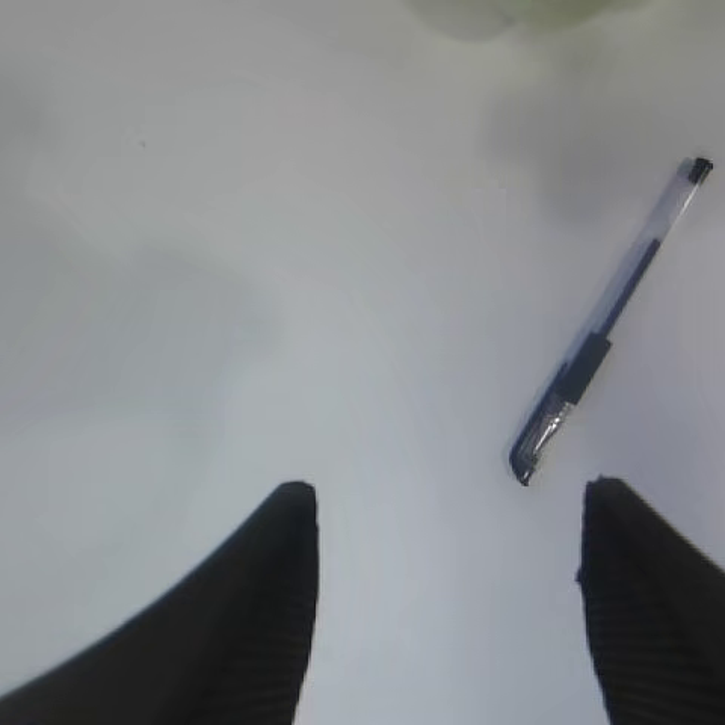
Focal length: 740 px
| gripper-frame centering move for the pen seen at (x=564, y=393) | 4.8 cm right, 5.6 cm down |
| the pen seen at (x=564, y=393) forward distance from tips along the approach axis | 17.1 cm |
